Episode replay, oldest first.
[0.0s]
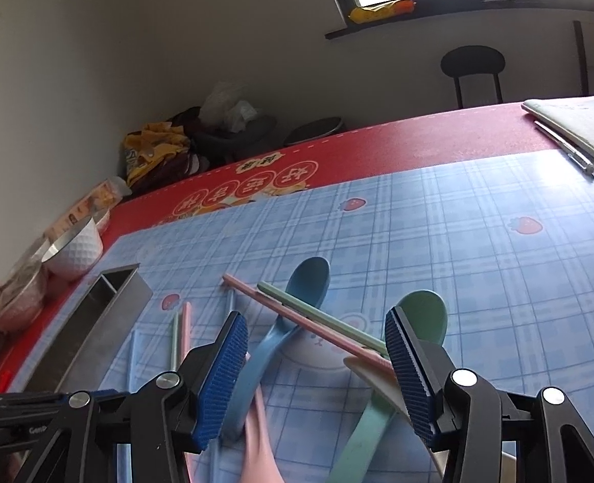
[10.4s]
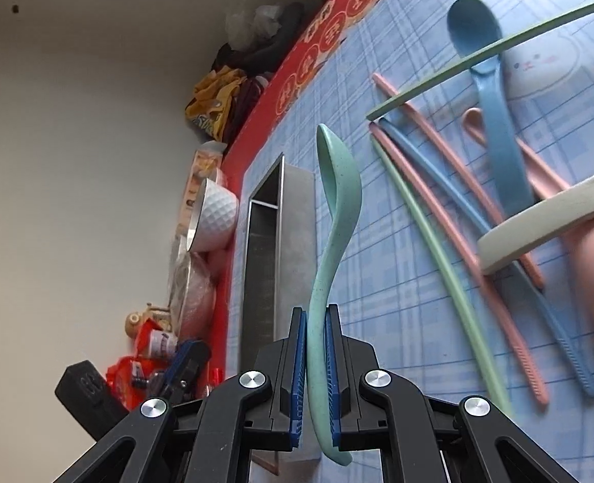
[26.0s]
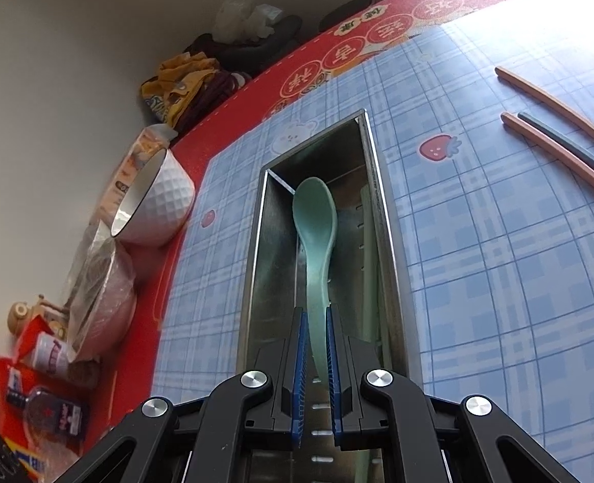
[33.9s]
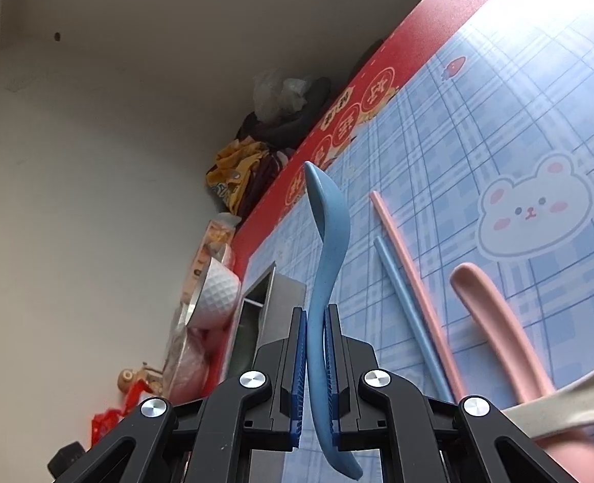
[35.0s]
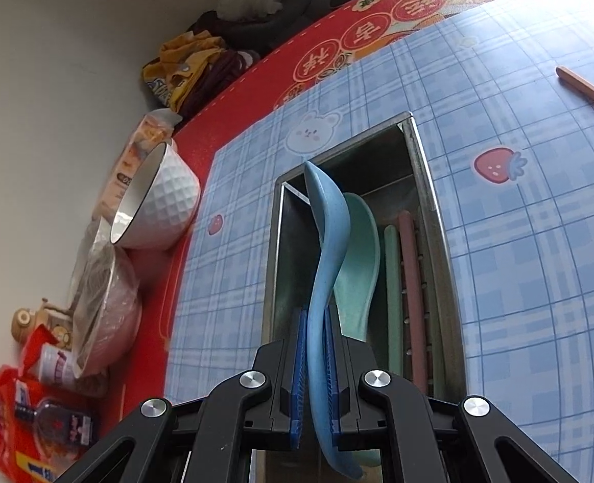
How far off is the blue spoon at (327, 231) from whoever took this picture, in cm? About 12.9 centimeters from the camera.
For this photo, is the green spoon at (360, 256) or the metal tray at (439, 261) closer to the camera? Should be the metal tray.
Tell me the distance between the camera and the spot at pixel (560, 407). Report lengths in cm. 7.9 centimeters.
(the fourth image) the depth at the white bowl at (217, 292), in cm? Its depth is about 55.1 centimeters.
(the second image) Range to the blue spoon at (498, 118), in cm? Maybe 11.5 centimeters.
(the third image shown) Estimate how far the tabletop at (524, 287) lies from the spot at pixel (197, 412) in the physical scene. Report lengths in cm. Looks like 14.4 centimeters.
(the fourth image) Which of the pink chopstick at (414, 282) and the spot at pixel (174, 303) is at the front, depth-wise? The pink chopstick at (414, 282) is closest.
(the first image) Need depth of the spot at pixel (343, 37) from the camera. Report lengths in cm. About 100.1 centimeters from the camera.
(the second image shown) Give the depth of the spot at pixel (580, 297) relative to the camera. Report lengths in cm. I'd say 8.3 centimeters.
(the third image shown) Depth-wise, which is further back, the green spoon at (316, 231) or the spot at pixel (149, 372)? The more distant is the spot at pixel (149, 372).
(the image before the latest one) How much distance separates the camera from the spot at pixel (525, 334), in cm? Approximately 9.9 centimeters.
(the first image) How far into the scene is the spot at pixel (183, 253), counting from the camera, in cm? 40.1 centimeters or so.
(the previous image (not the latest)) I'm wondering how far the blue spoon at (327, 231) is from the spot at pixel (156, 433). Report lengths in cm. Straight line: 9.8 centimeters.
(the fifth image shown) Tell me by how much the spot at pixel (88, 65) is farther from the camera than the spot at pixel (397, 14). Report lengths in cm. 39.2 centimeters farther.
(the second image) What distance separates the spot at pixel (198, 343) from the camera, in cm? About 23.7 centimeters from the camera.
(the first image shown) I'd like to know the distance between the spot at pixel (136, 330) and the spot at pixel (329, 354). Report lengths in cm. About 22.1 centimeters apart.
